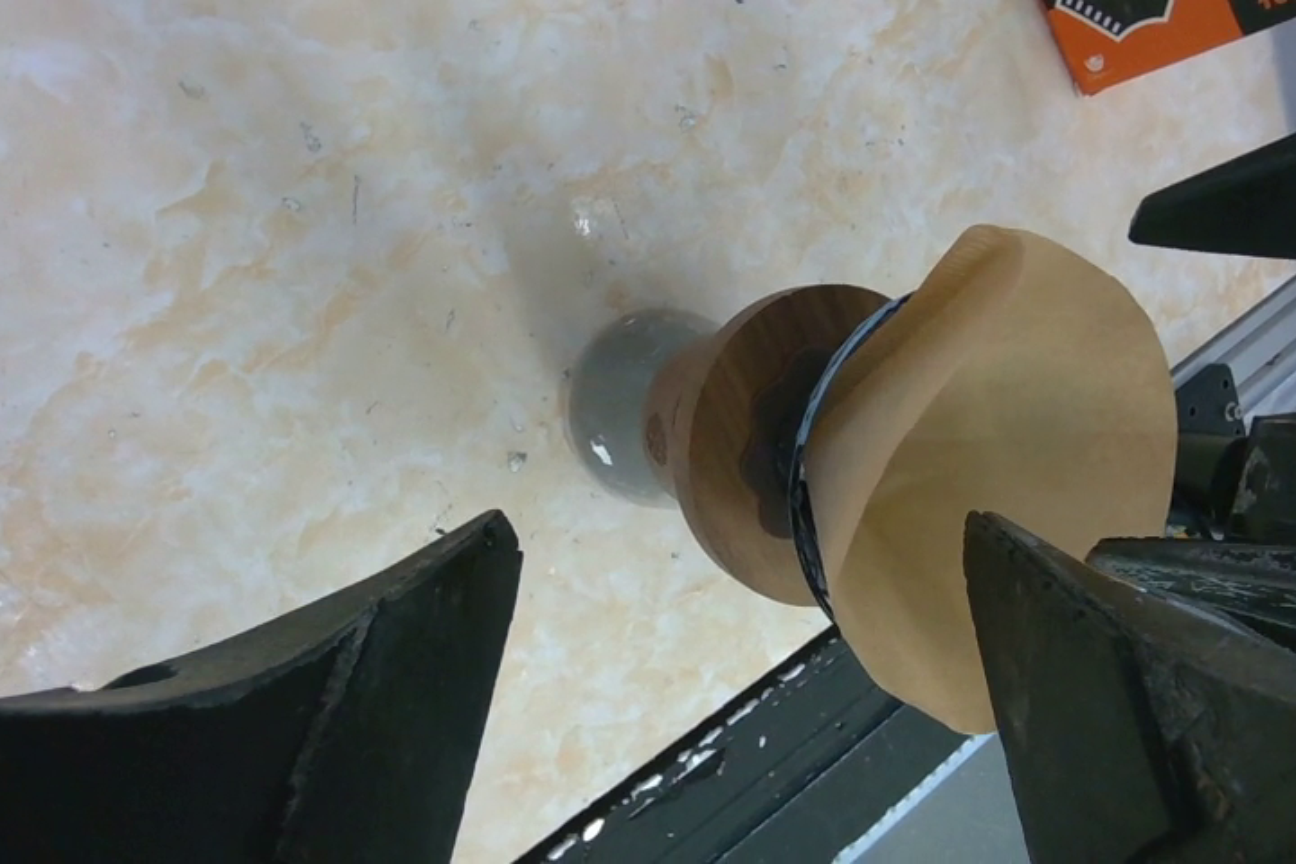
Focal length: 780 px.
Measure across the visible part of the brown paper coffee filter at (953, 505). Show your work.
Real size: about 10.2 cm
Edge pixels: (844, 635), (1131, 296)
Size in pixels = sqrt((1131 - 844)^2 + (635 - 296)^2) = 444 px
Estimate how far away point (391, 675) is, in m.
0.094
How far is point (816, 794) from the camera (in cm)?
42.6
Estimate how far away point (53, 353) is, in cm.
26.1
